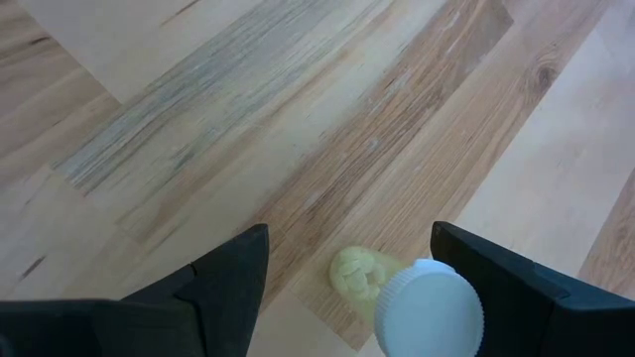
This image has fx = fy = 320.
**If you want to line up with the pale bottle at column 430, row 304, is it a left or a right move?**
right

